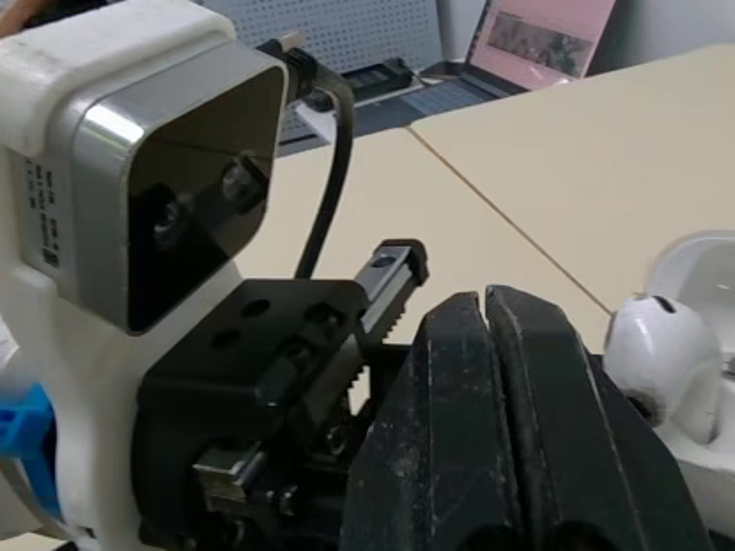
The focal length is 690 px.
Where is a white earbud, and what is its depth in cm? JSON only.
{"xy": [663, 356], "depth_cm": 9.2}
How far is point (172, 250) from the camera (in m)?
0.12
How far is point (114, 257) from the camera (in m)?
0.11
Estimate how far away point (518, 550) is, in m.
0.06
